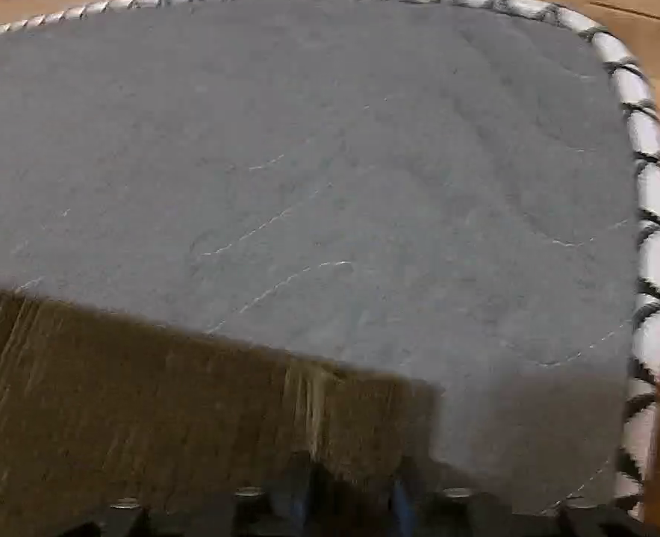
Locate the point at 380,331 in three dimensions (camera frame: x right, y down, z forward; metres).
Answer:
(0.017, 0.022, 0.192)

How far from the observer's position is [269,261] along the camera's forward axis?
226 mm

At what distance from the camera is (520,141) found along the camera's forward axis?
22.4 centimetres

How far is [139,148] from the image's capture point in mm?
299

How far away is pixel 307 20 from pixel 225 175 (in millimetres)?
135

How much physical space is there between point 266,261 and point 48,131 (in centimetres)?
22.7

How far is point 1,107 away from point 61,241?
0.727 feet

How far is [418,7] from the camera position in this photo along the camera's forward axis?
1.004ft

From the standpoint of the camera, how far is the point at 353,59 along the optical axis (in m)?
0.292

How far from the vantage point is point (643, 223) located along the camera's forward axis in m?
0.182

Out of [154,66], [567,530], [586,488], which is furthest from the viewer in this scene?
[154,66]

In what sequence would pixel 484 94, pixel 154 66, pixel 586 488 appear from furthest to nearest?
pixel 154 66 > pixel 484 94 > pixel 586 488

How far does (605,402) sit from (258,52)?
274mm

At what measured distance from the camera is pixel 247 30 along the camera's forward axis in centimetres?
34.2

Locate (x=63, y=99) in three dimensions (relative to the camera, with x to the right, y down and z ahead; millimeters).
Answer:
(-194, -128, 364)

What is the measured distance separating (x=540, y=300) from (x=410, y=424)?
0.201ft

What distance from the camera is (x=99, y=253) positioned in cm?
25.9

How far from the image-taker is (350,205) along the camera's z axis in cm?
23.0

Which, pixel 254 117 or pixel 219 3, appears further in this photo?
pixel 219 3

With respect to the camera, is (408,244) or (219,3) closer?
(408,244)

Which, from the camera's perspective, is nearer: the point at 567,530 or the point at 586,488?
the point at 567,530

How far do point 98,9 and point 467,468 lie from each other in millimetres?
482

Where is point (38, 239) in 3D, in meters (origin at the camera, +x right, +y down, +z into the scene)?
(-0.162, -0.020, 0.281)
